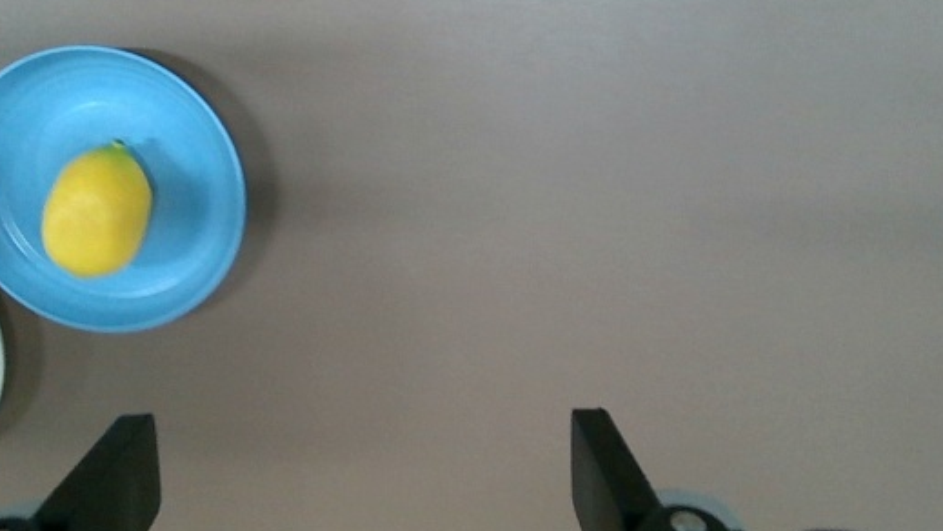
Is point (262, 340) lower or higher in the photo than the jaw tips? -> Higher
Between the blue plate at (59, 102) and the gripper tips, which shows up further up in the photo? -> The blue plate at (59, 102)
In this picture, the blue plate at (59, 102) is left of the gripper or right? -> Left
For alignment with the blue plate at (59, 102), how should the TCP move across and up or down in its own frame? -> Left: 226 millimeters, then up: 65 millimeters
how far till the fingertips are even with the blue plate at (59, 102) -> Around 321 millimeters
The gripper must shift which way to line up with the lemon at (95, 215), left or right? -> Left
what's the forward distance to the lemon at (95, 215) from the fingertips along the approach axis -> Around 271 millimeters
